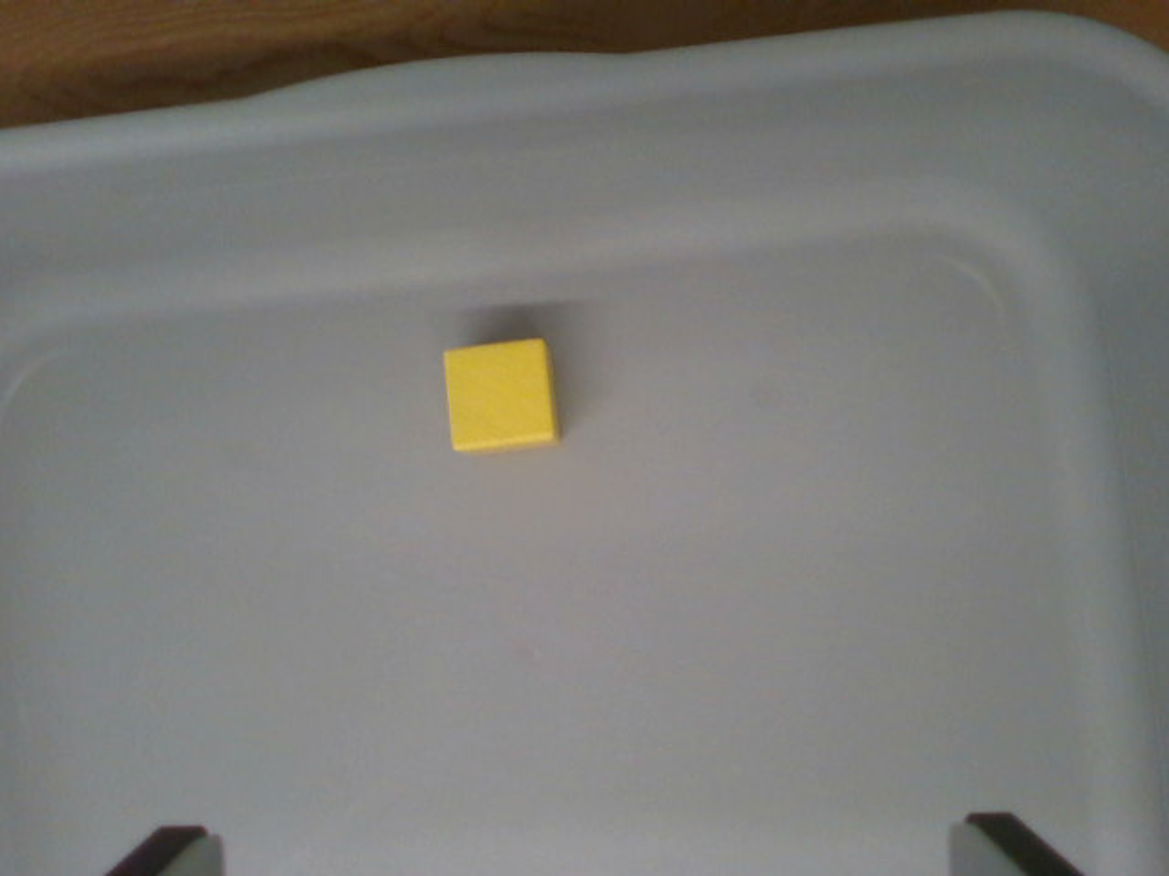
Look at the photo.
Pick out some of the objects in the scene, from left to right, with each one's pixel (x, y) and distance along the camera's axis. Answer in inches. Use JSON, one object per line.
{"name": "yellow cube", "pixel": [501, 396], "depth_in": 18.5}
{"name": "gray plastic tray", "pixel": [746, 458], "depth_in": 20.1}

